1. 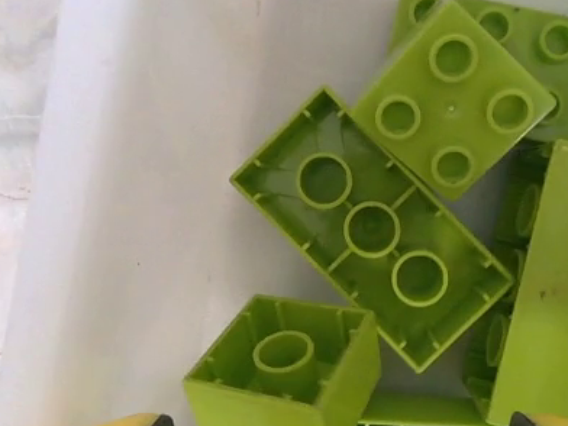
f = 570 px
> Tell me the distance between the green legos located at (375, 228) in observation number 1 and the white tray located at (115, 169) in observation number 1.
0.077 m
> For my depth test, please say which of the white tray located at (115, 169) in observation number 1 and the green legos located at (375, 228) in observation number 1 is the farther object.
the white tray
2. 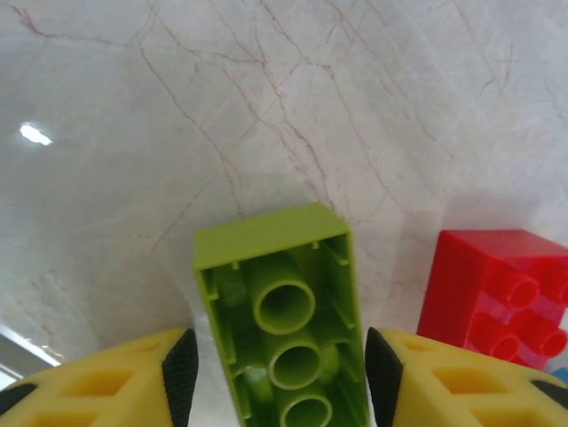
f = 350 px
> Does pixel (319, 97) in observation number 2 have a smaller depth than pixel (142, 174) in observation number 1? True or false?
true
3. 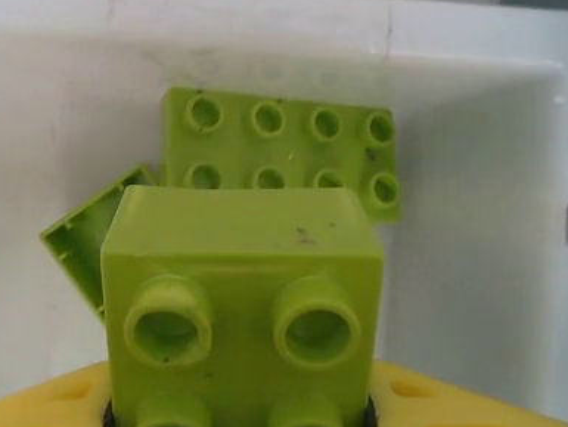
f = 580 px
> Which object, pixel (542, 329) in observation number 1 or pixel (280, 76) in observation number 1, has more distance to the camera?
pixel (280, 76) in observation number 1
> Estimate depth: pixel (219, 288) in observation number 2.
0.085 m
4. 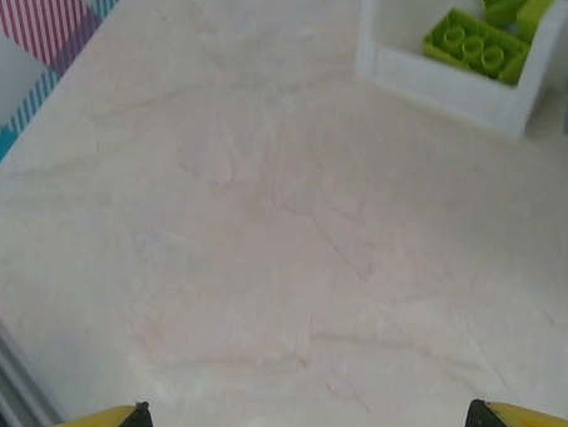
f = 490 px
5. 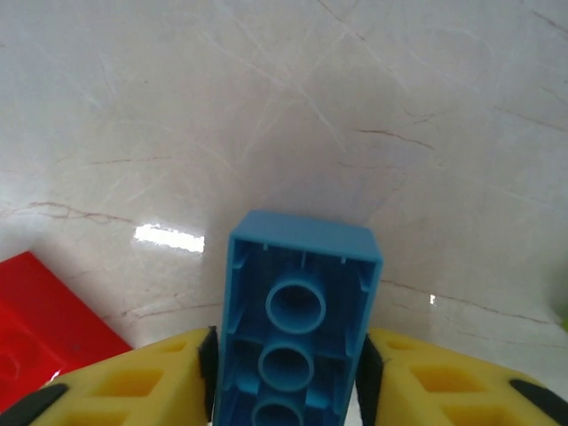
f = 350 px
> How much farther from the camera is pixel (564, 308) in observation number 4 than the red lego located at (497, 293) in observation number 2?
0.173 m
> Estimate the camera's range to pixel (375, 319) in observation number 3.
0.071 m
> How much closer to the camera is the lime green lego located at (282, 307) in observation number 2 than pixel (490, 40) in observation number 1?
0.037 m
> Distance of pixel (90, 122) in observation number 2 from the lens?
0.073 m
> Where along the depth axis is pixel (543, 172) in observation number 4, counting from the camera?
0.293 m
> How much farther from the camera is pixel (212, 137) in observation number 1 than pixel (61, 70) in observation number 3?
0.050 m
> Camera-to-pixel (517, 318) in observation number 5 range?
0.092 m
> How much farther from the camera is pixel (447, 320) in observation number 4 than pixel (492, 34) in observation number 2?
0.198 m
